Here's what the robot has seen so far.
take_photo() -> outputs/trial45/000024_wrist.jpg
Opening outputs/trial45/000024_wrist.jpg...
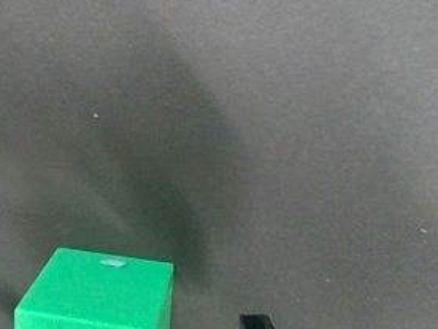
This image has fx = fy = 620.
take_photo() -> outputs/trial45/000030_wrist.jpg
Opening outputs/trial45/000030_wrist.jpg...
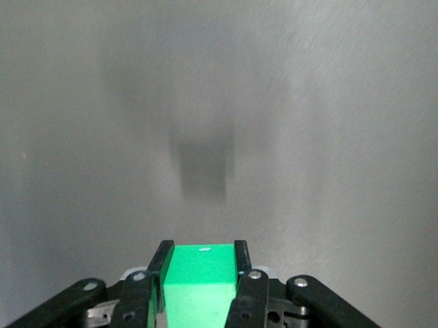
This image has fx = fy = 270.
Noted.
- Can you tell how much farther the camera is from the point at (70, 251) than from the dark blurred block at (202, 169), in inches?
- 1.6 in
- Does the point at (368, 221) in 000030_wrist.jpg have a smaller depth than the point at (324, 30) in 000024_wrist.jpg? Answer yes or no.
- no
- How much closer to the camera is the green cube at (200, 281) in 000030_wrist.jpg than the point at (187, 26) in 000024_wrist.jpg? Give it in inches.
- 1.4 in
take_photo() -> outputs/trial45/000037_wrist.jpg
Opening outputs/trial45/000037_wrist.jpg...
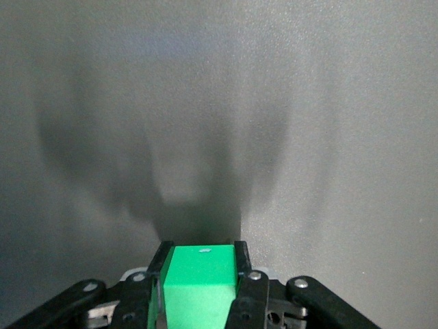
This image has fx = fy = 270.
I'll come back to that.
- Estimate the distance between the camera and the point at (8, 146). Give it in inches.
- 6.0 in
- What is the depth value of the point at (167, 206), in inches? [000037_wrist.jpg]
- 6.5 in
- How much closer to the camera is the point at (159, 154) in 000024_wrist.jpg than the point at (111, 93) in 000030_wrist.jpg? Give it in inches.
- 2.0 in
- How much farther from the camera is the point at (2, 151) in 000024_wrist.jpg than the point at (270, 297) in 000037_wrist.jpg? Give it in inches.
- 2.4 in
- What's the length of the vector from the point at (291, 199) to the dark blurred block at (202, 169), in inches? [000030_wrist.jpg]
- 3.0 in
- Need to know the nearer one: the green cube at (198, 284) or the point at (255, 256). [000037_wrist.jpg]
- the green cube at (198, 284)
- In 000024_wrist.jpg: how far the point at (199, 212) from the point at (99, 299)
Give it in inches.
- 1.4 in
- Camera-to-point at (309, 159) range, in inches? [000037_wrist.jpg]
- 6.2 in
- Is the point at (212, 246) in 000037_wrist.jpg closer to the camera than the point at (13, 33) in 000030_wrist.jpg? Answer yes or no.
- yes
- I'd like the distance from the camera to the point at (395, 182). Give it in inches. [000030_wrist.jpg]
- 7.9 in
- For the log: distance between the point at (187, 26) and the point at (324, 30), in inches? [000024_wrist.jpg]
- 1.3 in
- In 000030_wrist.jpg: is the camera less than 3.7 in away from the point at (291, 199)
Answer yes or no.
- no
